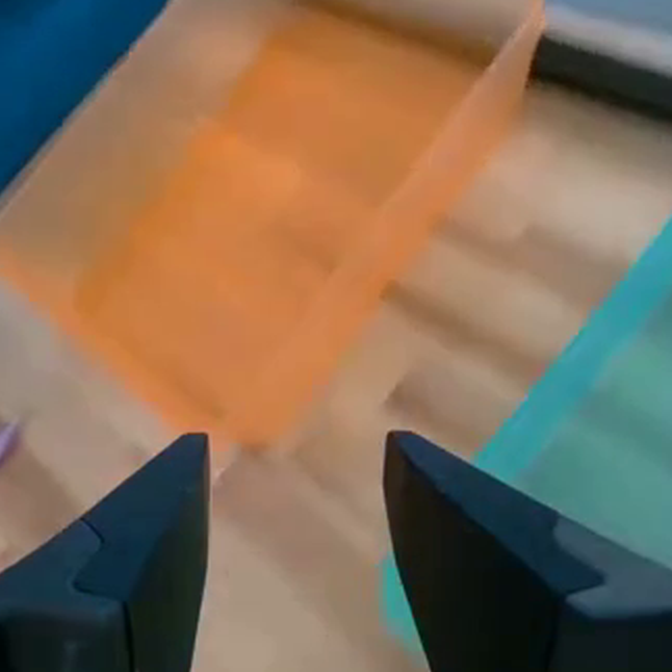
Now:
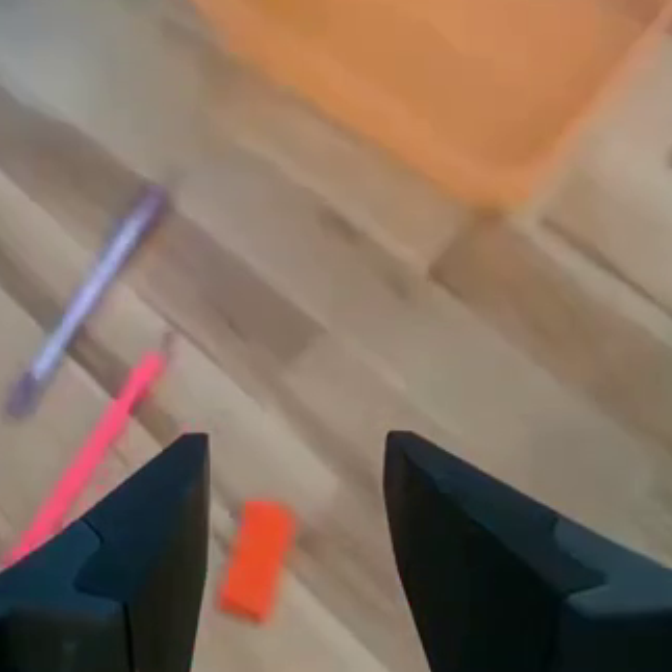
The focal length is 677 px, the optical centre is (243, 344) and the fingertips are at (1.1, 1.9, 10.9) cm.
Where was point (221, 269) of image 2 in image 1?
[50, 492]
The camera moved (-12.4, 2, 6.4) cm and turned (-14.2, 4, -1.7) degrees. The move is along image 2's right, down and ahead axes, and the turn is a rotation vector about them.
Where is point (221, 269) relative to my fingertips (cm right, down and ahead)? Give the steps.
Same point in image 1: (50, 492)
Lens distortion: small
Corrected for the turn = (50, 492) rotated by (14.2, -4, 1.7) degrees = (1, 317)
Disparity in x = 1 − 221 = -220 px
Pixels from centre = 1 − 243 = -242 px
Depth = (focal length × move right − pixels from centre × move ahead) ÷ disparity = (677 × (-12.4) − (-242) × 6.4) ÷ (-220) = (-8394.8 − (-1548.8)) ÷ (-220) = -6846 ÷ (-220) = 31.1 cm
Right of the camera = (x − centre x) × depth ÷ focal length = (221 − 243) × 31.1 ÷ 677 = -1.0 cm
Down from the camera = (y − centre y) × depth ÷ focal length = (269 − 344) × 31.1 ÷ 677 = -3.4 cm
From the fingertips = (right, down, depth) − fingertips = (-1.0, -3.4, 31.1) − (1.1, 1.9, 10.9) = (-2.1, -5.3, 20.2) cm
Between the fingers? no
